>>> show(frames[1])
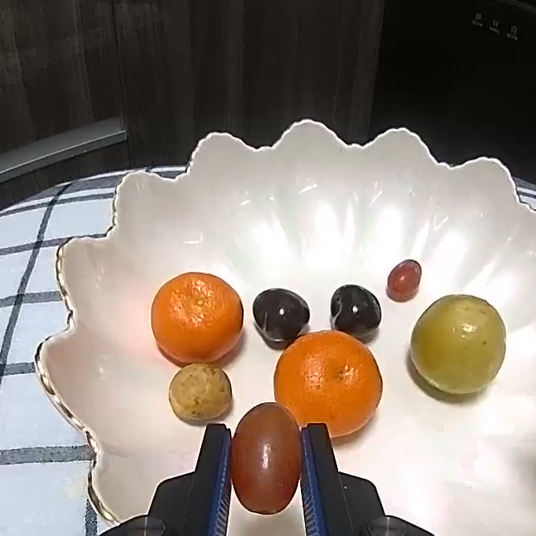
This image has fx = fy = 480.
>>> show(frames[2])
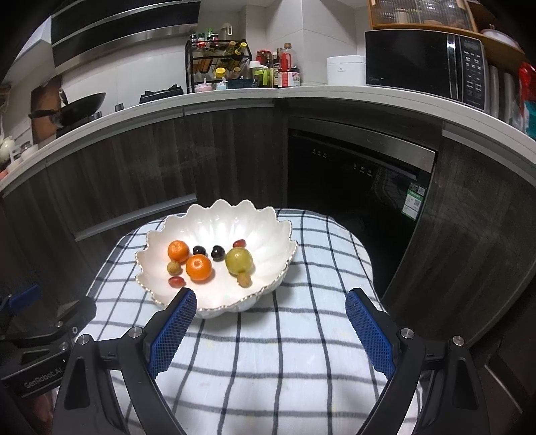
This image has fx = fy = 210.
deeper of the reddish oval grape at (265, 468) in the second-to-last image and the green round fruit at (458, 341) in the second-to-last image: the green round fruit
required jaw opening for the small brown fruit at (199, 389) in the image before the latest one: 2.8 centimeters
